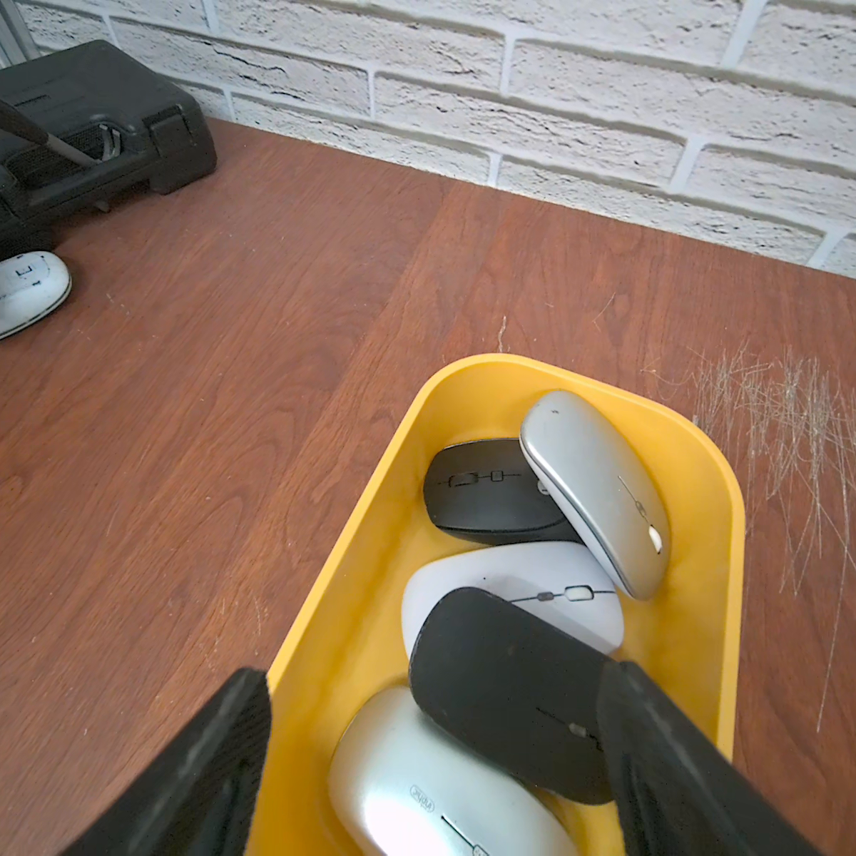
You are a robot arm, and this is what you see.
Relative to the silver mouse @ (583, 459), is a leftward gripper move in the camera view a move away from or toward it?
=> away from
Should someone push the glossy white mouse @ (549, 578) leftward, as the camera sees it, to bring it within the gripper's reach?
=> yes
